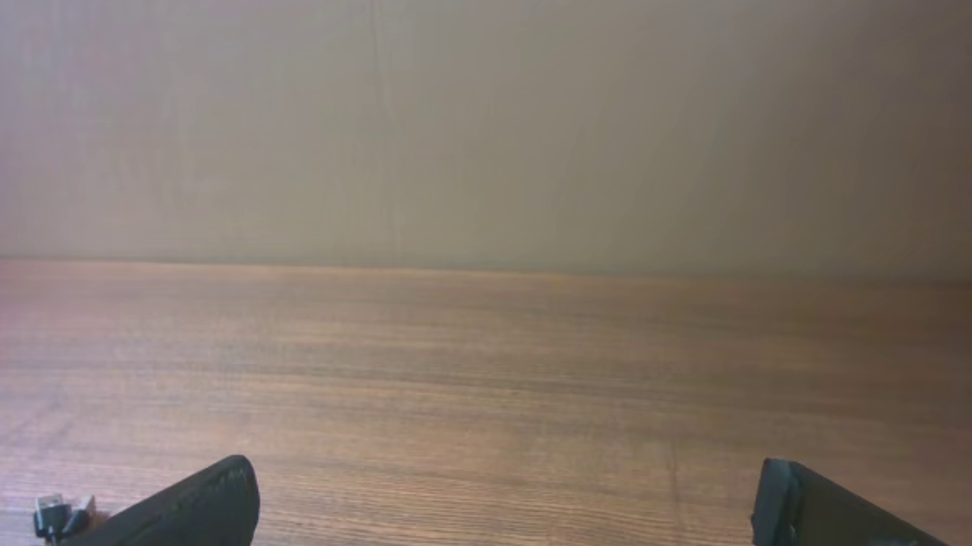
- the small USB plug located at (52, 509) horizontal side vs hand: Left
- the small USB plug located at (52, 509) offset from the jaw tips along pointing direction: 15.8cm
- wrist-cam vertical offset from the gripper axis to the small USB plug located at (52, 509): 17.9cm down
